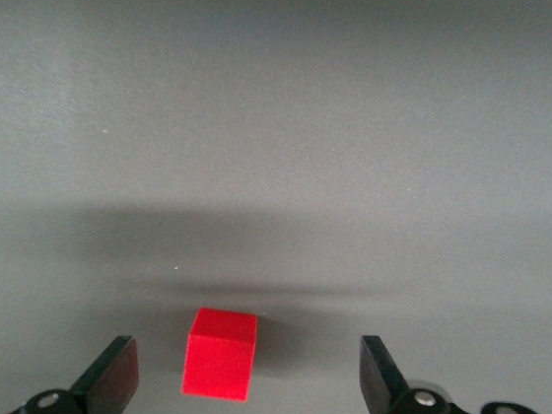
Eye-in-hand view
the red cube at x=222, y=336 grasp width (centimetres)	3.5
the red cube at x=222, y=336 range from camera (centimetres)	20.1
